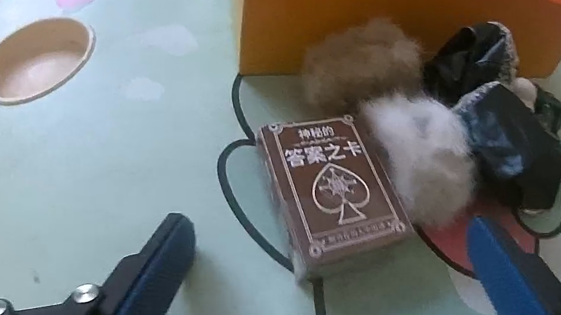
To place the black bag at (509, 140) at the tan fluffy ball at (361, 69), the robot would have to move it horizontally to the left in the image.
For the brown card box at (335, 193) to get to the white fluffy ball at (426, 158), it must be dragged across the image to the right.
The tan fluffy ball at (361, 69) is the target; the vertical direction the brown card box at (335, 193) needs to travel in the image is up.
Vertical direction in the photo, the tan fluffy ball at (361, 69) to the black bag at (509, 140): down.
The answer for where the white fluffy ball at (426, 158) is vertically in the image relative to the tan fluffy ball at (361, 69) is down.
